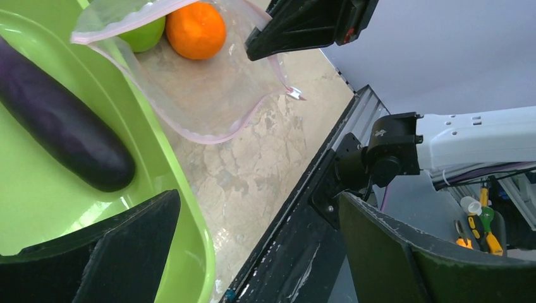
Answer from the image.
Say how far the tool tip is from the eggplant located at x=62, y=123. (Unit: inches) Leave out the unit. 7.4
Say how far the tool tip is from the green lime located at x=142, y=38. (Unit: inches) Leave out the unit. 10.2
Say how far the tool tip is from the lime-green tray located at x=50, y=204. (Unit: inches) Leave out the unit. 8.1
